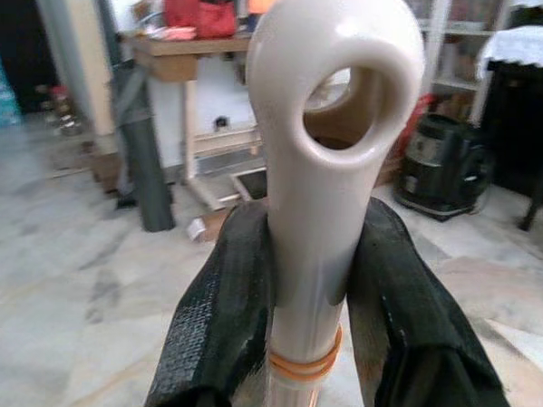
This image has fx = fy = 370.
Query: How much extra depth does the spot at 289,383 have over the spot at 248,72? A rough figure will do.
Result: 0.05 m
Query: Compute the norm of the vector from the spot at 248,72 to the spot at 208,300. A rough figure will do.
Result: 0.04 m
Query: What distance separates the spot at 310,280 from the spot at 356,258? A rough figure will do.
Result: 0.01 m
Query: Report the depth value at the spot at 402,227. A rough figure will do.
Result: 0.08 m
